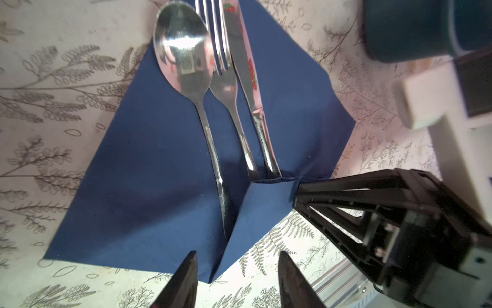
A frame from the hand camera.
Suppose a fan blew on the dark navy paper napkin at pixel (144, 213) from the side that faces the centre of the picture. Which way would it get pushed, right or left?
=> left
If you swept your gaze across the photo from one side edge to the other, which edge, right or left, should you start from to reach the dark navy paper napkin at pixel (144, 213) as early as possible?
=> left
